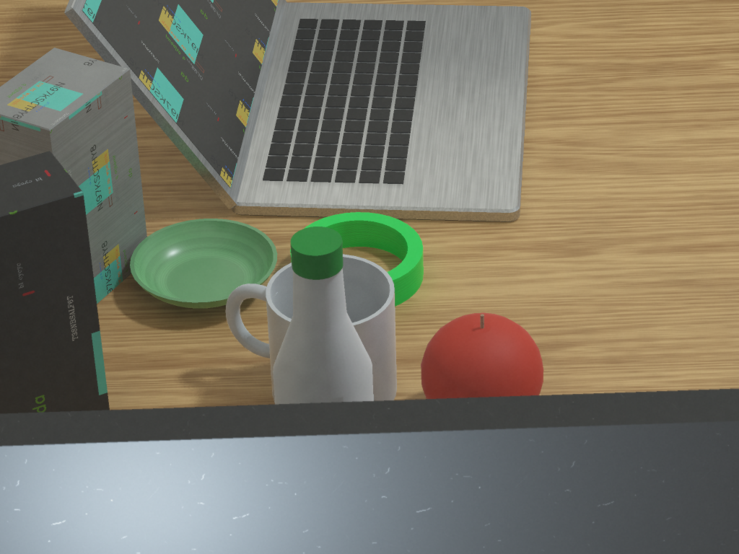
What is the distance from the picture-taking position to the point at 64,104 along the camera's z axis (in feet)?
5.048

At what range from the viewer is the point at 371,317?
1.462 m

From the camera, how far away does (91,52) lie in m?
1.937

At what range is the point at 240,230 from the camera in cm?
166.8

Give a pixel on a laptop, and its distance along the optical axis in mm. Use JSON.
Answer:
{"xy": [332, 101], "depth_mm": 1832}

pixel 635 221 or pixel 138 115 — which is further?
pixel 138 115

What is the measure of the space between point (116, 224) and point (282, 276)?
171mm

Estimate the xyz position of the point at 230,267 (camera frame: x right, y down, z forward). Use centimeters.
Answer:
(-10.4, -0.7, 165.5)

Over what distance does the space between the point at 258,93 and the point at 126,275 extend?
0.844 feet

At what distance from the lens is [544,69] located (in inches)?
74.46

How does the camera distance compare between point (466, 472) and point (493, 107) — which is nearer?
point (466, 472)

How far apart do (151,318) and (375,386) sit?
205 millimetres

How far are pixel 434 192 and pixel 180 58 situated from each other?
227 mm

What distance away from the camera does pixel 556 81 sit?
73.77 inches

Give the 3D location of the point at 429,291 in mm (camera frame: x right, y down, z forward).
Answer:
(44, 10, 1630)

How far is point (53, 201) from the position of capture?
1400mm

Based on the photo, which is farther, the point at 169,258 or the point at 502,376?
the point at 169,258

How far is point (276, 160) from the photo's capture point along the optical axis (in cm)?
175.9
